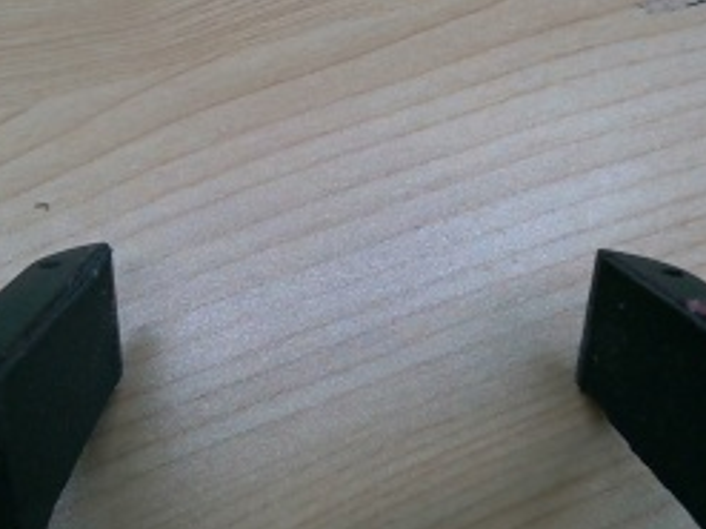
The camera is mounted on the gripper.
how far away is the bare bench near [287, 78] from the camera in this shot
~13.8 centimetres

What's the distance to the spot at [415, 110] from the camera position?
~13.8 centimetres

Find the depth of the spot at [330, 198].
~12.6 centimetres

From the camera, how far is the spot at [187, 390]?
~10.7 centimetres

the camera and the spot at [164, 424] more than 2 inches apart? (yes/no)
yes

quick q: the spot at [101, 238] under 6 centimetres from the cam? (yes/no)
no

